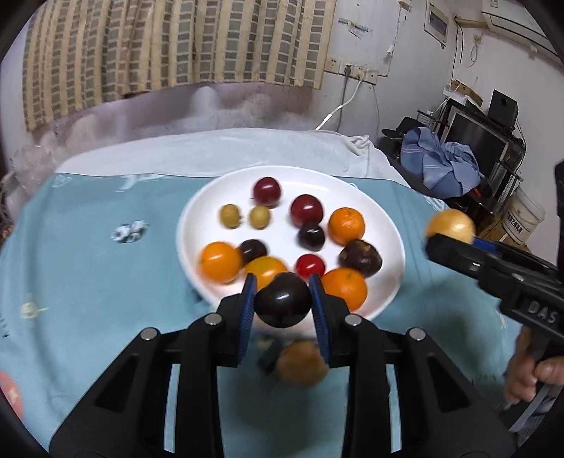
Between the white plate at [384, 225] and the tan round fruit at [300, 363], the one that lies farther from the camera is the white plate.
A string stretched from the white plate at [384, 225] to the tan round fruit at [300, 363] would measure 20 centimetres.
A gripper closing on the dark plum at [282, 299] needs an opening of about 3 centimetres.
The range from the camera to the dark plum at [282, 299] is 10 centimetres.
